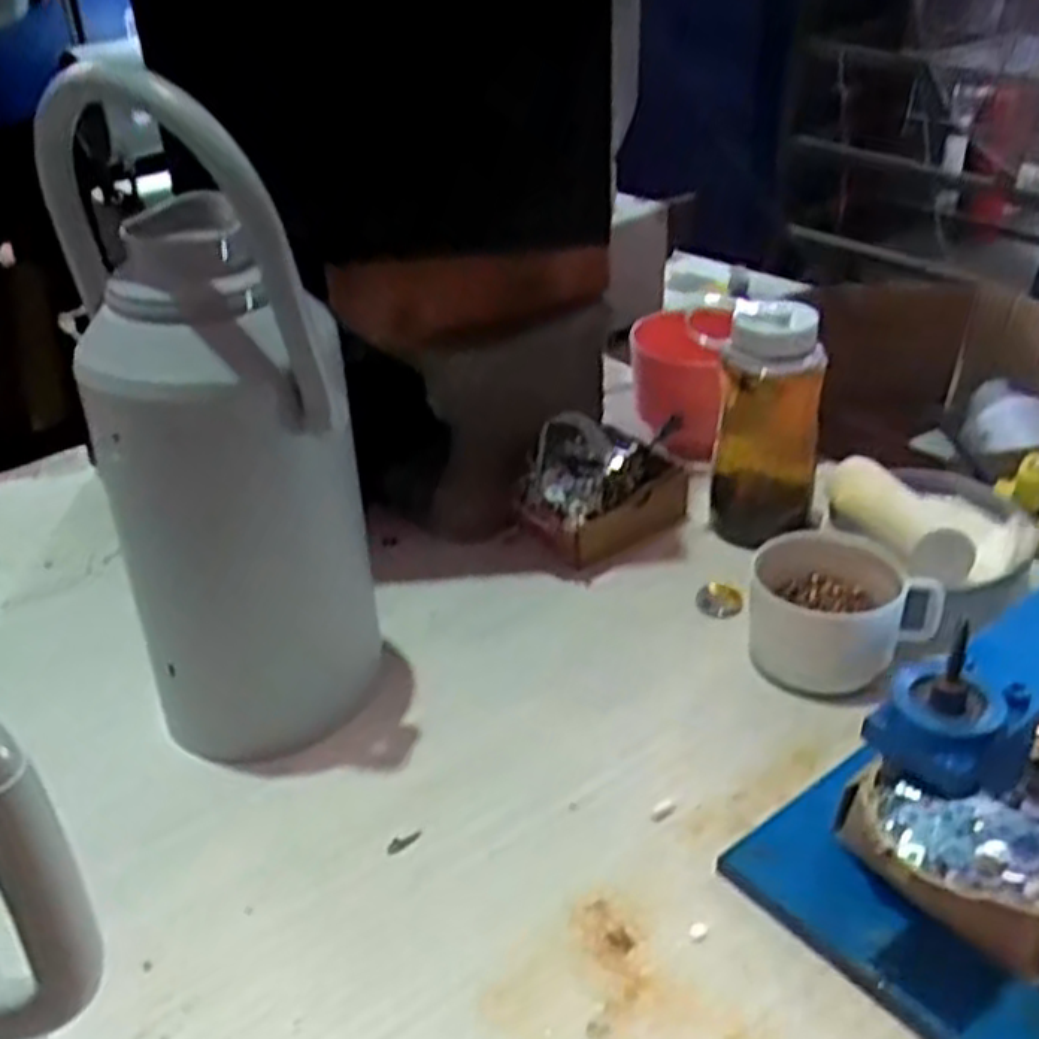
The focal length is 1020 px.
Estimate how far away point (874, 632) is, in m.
0.70
